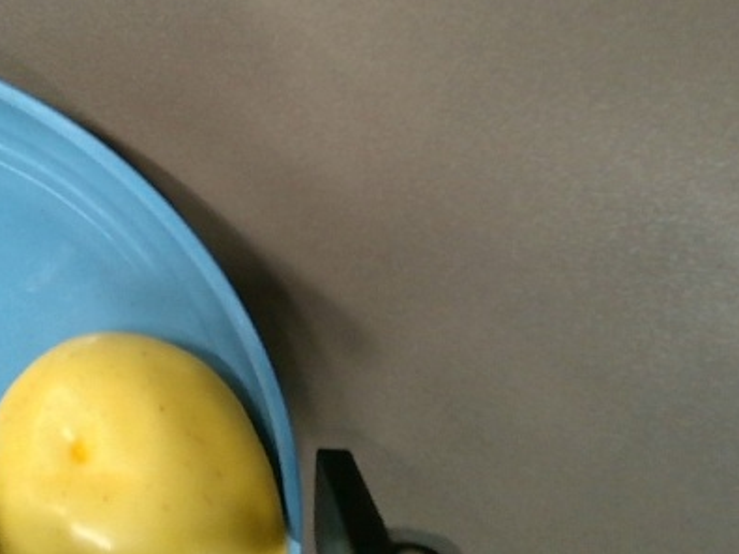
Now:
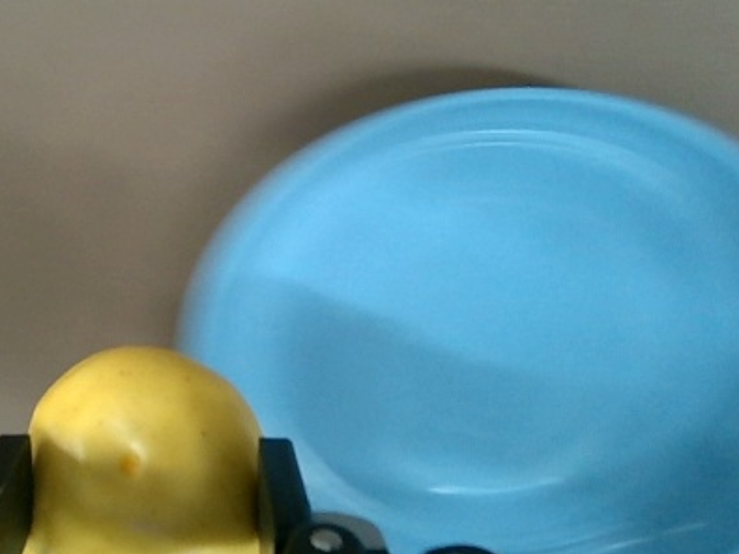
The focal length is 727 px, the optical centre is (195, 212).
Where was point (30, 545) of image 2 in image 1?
moved
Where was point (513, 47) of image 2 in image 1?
[41, 33]
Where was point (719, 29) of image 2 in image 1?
[289, 90]
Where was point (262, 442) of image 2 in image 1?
on the gripper
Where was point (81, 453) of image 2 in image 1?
moved
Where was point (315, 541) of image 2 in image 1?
on the gripper
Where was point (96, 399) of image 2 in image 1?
moved
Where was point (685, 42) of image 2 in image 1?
[246, 94]
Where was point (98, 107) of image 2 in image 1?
out of view
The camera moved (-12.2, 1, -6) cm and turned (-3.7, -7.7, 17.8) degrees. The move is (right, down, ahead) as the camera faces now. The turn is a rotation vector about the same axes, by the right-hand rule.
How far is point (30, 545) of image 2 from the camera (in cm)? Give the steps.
In image 1: it moved, so can't triangulate
Estimated depth ≈ 15.1 cm
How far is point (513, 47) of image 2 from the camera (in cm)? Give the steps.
In image 1: (41, 33)
Lens distortion: small
Without the rotation = (41, 33) rotated by (3.7, 7.7, -17.8) degrees = (84, 29)
Shift in x = 84 - 513 = -429 px
Pixels from centre = 84 - 195 = -111 px
Depth = (focal length * move right - pixels from centre * move ahead) / shift = (727 * (-12.2) - (-111) * (-6)) / (-429) = (-8869.4 - 666) / (-429) = -9535.4 / (-429) = 22.2 cm
